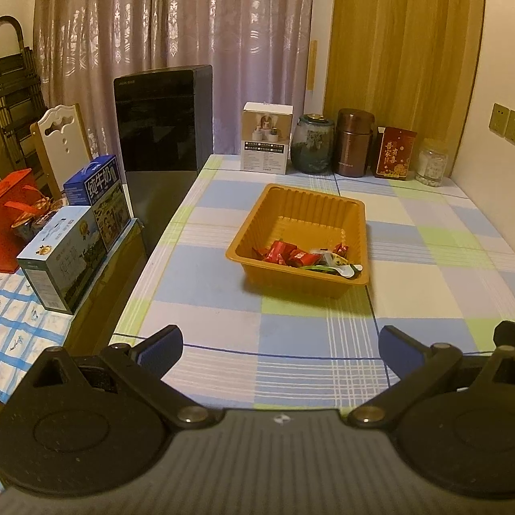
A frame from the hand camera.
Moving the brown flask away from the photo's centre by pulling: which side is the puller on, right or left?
Right
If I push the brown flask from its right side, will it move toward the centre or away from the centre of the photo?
Toward the centre
